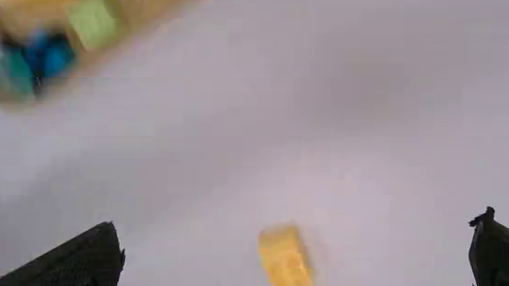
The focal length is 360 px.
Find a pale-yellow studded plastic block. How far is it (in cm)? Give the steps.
Location: (283, 256)
Edge pixels: (264, 268), (304, 255)
Apparent size = sqrt((304 - 264)^2 + (268 - 255)^2) = 42 px
Physical size: about 3.5 cm
Distance from the camera = focal length * physical size / apparent size = 360 * 3.5 / 42 = 30.0 cm
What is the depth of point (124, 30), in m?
0.307
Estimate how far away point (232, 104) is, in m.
0.303
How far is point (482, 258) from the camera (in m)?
0.089
